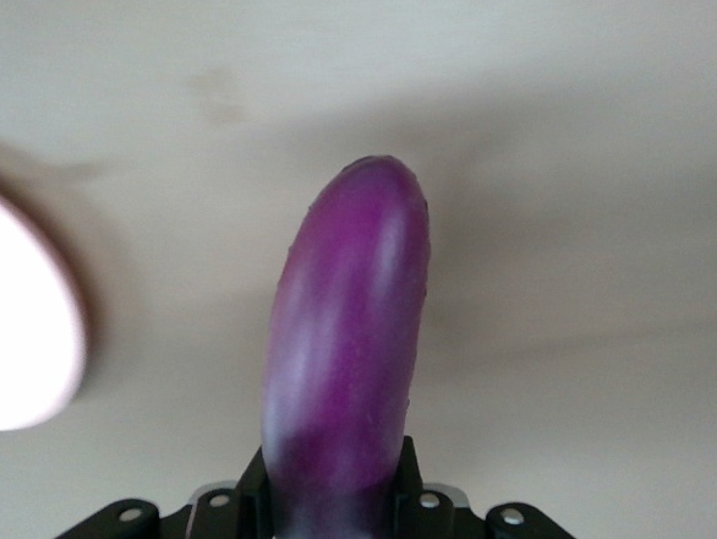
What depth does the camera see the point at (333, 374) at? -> Around 11 centimetres.
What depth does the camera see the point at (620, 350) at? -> Around 28 centimetres.
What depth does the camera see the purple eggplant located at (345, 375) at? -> Around 11 centimetres.
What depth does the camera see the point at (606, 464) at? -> Around 31 centimetres.
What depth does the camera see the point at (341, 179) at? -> Around 12 centimetres.
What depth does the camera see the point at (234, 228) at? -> Around 28 centimetres.
